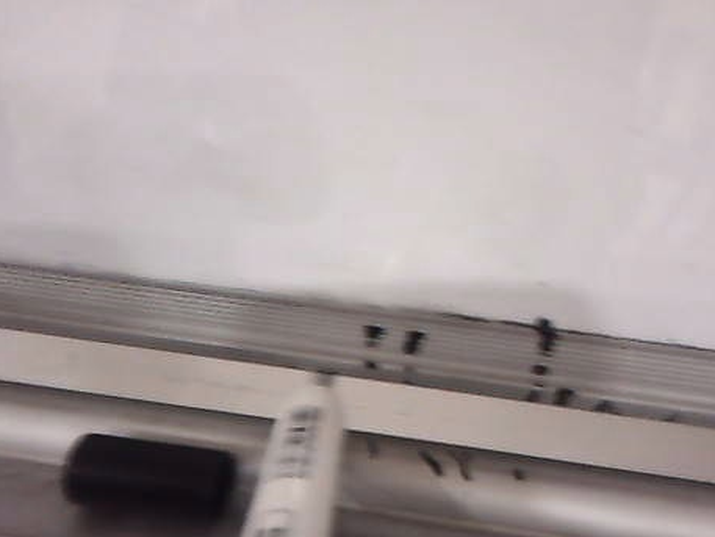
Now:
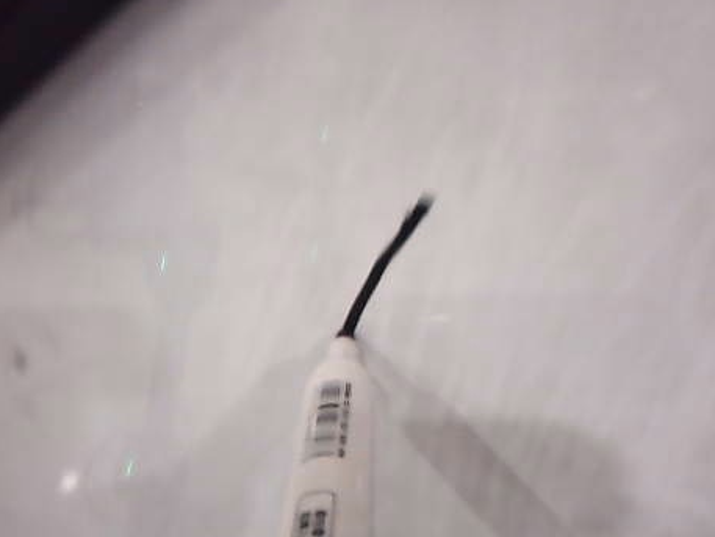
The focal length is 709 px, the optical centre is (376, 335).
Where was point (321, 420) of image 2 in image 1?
moved
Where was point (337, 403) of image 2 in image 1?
moved
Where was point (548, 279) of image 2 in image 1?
out of view
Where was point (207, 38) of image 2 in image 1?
out of view
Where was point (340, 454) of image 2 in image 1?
moved
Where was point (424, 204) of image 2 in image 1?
out of view
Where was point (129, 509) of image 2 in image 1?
out of view
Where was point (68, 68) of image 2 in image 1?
out of view
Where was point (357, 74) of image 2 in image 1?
out of view
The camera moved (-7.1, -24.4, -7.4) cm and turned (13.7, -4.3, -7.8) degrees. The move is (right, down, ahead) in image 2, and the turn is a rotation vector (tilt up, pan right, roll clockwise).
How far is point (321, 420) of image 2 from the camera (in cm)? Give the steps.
In image 1: it moved, so can't triangulate
Depth ~ 13.1 cm
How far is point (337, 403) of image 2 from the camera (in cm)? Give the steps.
In image 1: it moved, so can't triangulate
Depth ~ 13.6 cm
